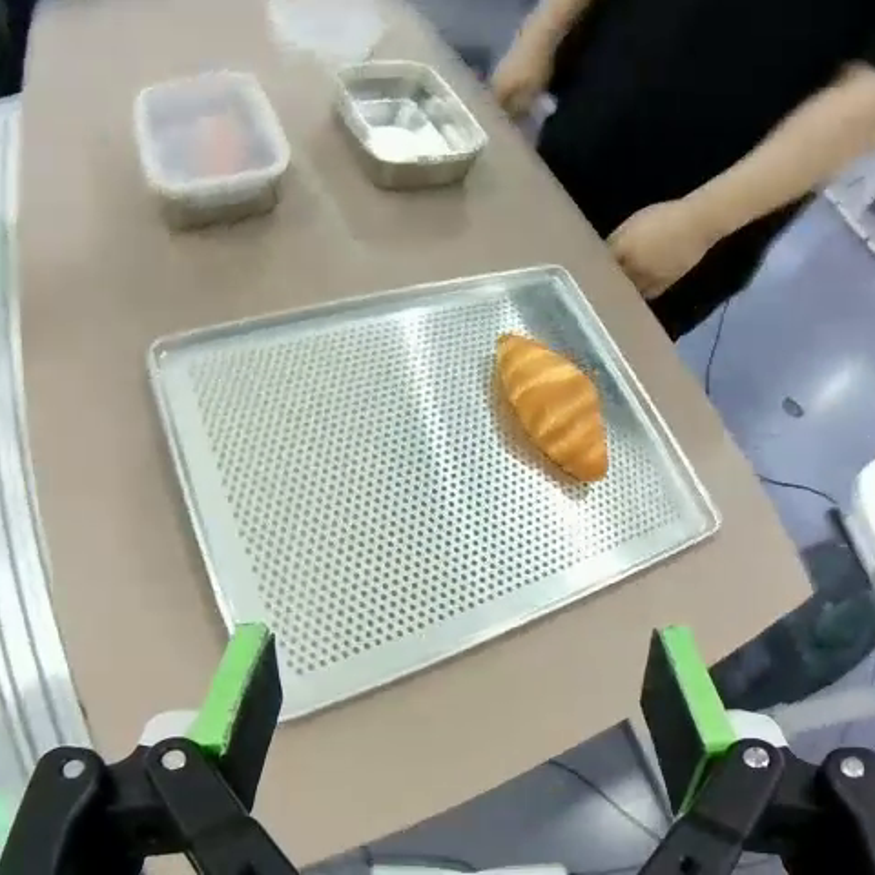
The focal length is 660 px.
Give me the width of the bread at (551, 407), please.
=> 6.7cm
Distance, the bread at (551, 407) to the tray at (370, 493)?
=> 15.6cm
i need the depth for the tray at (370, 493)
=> 48.4cm
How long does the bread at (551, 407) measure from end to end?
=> 13.9cm
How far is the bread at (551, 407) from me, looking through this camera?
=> 51.6cm
